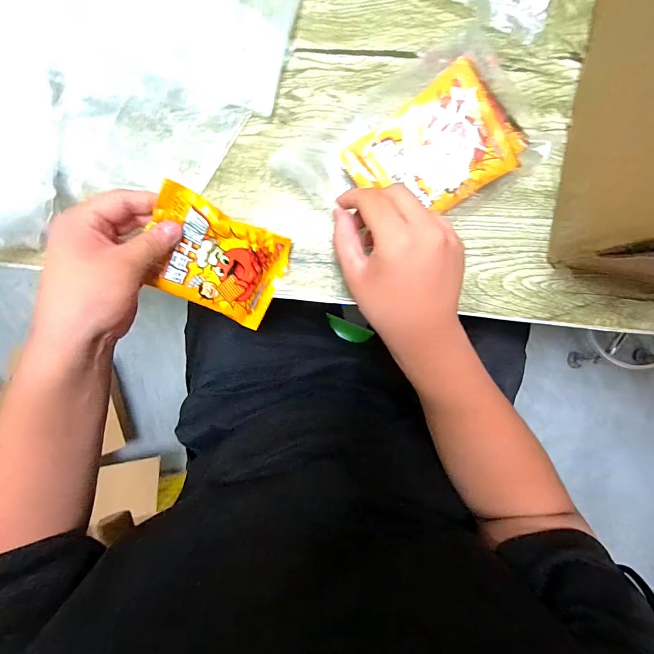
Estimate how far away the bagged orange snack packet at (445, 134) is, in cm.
30.4
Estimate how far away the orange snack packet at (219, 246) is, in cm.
31.1
